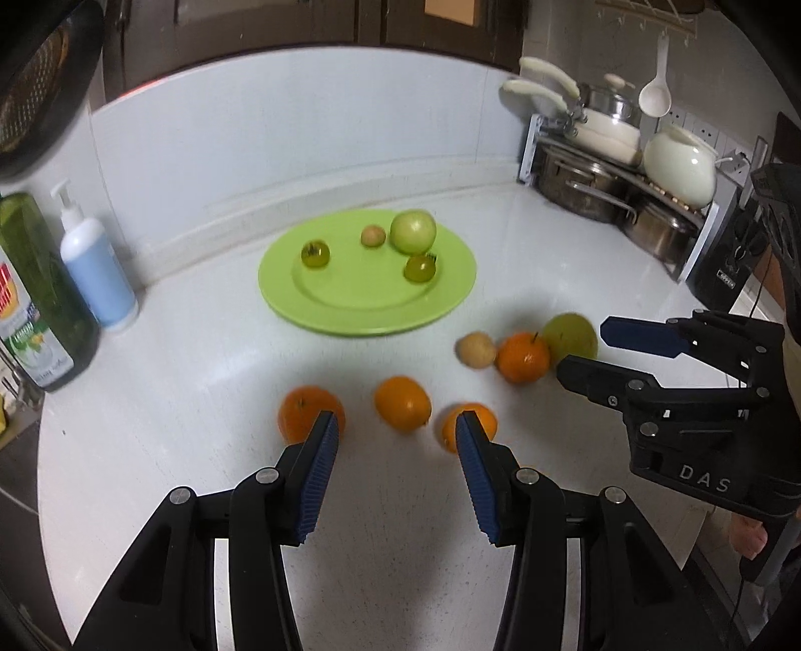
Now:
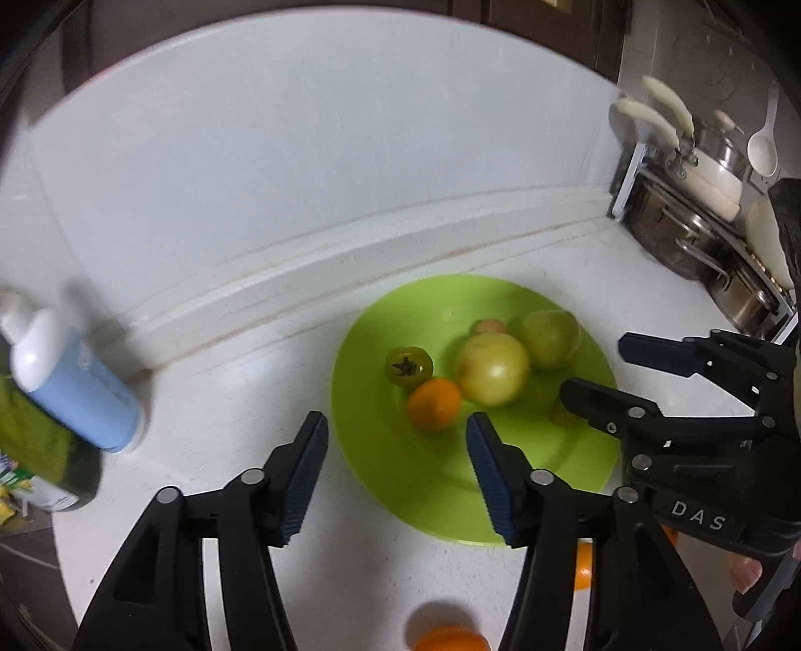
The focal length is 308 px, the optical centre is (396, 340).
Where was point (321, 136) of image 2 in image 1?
[266, 128]
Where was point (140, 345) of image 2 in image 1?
[142, 264]
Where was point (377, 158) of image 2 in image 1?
[301, 140]
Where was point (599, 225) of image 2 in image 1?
[508, 188]
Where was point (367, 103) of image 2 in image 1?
[293, 107]
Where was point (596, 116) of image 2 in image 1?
[487, 99]
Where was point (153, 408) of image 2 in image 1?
[144, 304]
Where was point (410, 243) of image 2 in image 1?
[328, 196]
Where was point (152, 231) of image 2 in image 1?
[163, 184]
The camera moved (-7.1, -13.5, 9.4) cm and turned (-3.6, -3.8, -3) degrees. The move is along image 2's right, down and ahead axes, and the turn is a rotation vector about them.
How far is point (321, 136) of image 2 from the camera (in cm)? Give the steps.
Same point in image 1: (266, 128)
Lens distortion: too large to triangulate
Depth by eye ≈ 18.4 cm
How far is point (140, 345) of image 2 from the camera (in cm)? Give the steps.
Same point in image 1: (142, 264)
Lens distortion: too large to triangulate
Depth by eye ≈ 20.1 cm
